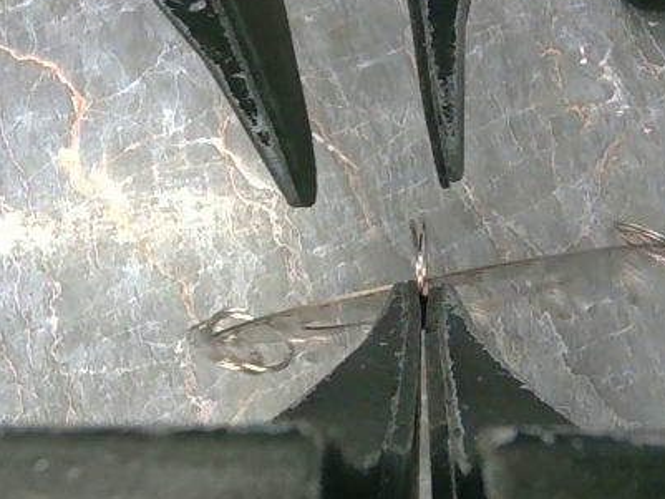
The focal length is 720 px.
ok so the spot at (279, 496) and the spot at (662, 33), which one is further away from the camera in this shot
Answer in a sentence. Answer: The spot at (662, 33), it's more distant.
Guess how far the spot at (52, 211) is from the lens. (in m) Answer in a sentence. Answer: The spot at (52, 211) sits about 0.33 m away.
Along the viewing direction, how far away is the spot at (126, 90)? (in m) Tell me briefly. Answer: Around 0.34 m.
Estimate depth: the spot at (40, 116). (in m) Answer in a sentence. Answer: The depth is 0.34 m.
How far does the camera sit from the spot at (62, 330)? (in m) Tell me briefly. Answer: 0.32 m or so.
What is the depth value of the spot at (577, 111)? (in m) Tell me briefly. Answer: About 0.33 m from the camera.
